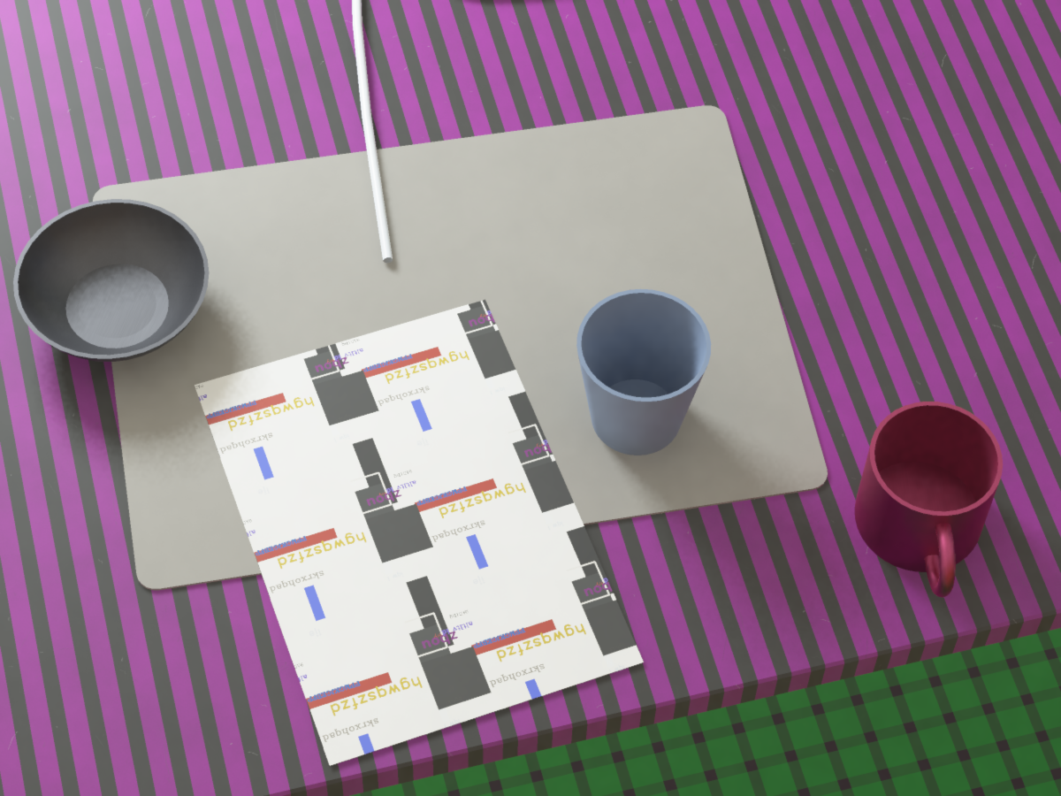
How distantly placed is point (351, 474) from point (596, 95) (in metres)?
0.367

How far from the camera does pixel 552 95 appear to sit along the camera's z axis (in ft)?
6.097

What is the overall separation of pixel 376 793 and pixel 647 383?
92.7 cm

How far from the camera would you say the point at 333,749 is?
5.167 feet

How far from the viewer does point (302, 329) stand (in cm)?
174.1

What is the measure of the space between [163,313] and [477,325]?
21.7 centimetres

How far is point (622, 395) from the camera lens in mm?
1613

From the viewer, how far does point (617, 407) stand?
64.12 inches

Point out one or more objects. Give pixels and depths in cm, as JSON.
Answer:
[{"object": "bowl", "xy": [111, 279], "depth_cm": 175.5}]

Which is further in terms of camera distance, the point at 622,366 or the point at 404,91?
the point at 404,91

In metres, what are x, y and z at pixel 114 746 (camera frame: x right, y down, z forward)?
(-0.259, 0.217, 1.575)

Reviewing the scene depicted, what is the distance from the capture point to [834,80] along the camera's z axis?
1872 mm

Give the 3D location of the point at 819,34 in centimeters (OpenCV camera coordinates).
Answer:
(21.6, -27.2, 189.4)

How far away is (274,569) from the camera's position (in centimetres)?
164.2

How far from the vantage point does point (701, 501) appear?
167.6 centimetres

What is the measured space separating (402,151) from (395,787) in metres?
0.901

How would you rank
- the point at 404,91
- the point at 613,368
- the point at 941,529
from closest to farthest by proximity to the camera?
1. the point at 941,529
2. the point at 613,368
3. the point at 404,91
